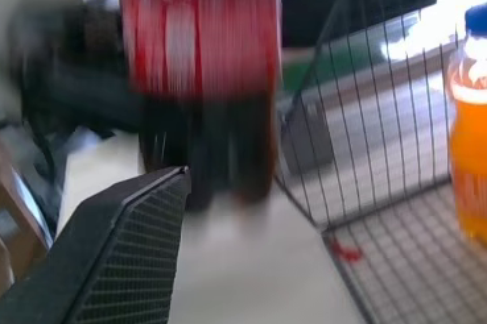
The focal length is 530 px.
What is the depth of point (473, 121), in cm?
29.0
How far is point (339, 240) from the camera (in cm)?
38.4
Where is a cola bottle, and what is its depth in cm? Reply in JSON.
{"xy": [201, 7], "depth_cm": 16.8}
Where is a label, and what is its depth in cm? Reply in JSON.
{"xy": [206, 40], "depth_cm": 17.1}
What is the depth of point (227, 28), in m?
0.172
